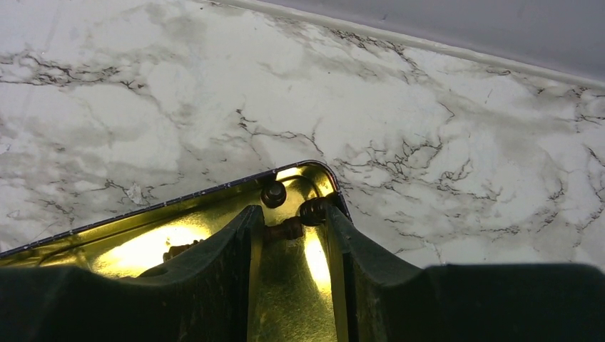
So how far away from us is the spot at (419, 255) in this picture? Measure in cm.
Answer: Approx. 20.9cm
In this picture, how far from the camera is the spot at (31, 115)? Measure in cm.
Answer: Approx. 18.9cm
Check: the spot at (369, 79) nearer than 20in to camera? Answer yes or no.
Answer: Yes
